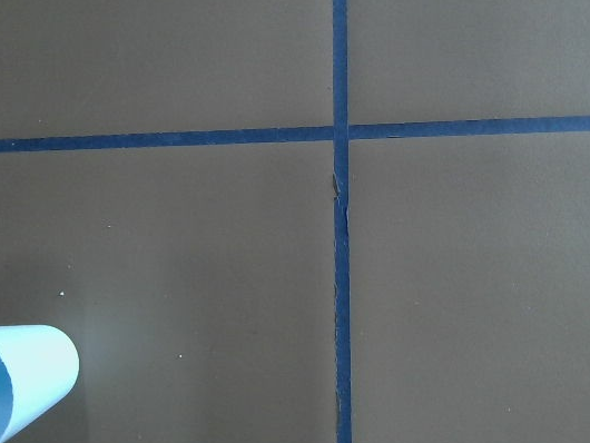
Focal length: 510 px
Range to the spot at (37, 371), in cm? Maybe 32.1 centimeters.
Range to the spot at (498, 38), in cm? Maybe 34.1 centimeters.
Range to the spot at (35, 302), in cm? Maybe 38.7 centimeters.
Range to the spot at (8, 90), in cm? Maybe 39.5 centimeters.
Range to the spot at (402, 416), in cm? Maybe 34.4 centimeters.
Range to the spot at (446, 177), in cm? Maybe 34.4 centimeters.
